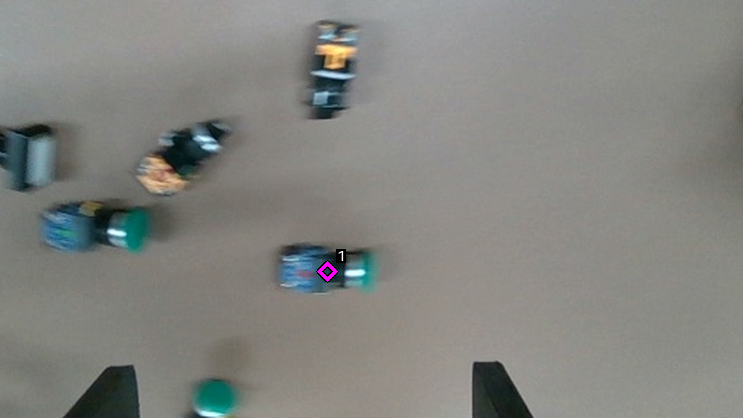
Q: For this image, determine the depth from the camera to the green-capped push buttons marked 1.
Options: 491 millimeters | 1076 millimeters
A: 491 millimeters
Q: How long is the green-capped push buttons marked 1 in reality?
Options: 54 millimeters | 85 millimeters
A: 85 millimeters
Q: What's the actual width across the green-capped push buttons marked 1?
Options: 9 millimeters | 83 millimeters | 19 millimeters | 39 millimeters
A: 39 millimeters
